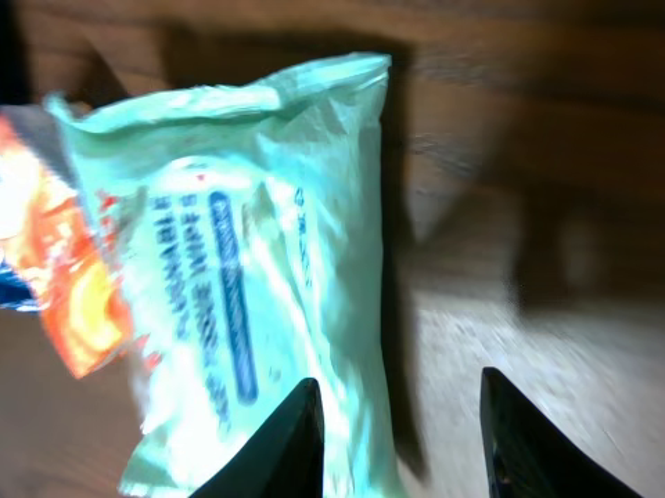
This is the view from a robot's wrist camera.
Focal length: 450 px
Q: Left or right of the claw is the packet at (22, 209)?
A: Left
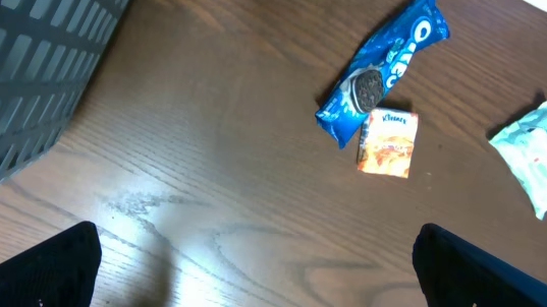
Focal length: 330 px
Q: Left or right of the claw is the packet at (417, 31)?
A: Right
